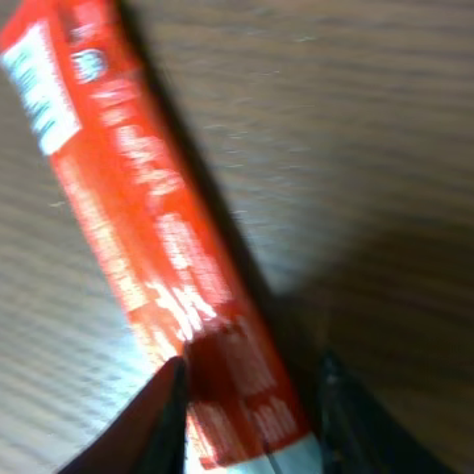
Prompt: Give the depth of the barcode relative to the camera.
Response: The barcode is at a depth of 96 mm.

Prompt: Is the barcode rightward of where the gripper currently is? Reply YES or NO.
Response: NO.

Prompt: What distance is the red packet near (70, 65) from the robot's fingertips?
Response: The distance separating the red packet from the fingertips is 81 mm.

